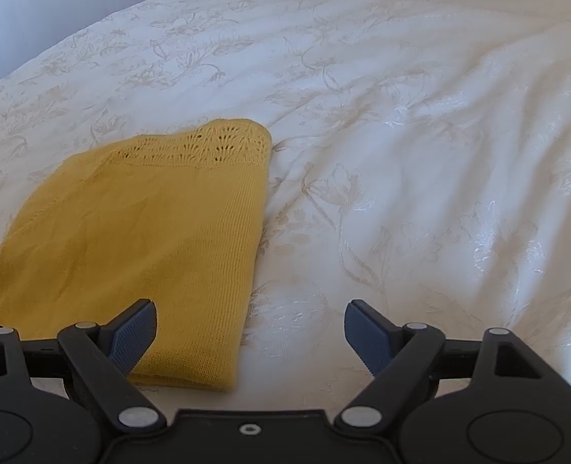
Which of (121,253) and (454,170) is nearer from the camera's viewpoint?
(121,253)

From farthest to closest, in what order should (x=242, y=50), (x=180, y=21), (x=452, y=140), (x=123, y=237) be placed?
(x=180, y=21), (x=242, y=50), (x=452, y=140), (x=123, y=237)

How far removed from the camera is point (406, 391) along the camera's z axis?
6.6 centimetres

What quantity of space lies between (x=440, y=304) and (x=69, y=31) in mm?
1673

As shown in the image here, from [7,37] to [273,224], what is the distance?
1.494 metres

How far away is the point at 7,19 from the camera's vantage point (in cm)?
98.6

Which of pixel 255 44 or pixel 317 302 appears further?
pixel 255 44

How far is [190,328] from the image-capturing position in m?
0.205

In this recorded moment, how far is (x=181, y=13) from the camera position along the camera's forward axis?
70.5 centimetres

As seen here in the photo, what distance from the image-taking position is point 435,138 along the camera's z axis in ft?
1.051

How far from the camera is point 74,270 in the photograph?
0.795 feet

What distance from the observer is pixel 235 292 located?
22.1 centimetres

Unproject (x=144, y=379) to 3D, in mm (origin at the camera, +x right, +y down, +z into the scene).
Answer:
(-78, 84, 192)

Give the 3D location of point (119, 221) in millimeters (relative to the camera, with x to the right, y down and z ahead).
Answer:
(-128, -7, 273)

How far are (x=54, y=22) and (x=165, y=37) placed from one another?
3.357ft

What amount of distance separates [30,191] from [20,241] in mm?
108

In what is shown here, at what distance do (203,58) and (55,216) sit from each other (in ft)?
1.141

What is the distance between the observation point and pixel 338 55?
470 mm

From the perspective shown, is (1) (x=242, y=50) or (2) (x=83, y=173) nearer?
(2) (x=83, y=173)

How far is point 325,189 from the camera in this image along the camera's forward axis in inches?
11.48

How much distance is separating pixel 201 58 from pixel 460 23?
42.9cm

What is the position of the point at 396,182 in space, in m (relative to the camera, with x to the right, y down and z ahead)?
(0.089, -0.038, 0.291)

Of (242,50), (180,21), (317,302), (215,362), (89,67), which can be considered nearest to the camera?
(215,362)
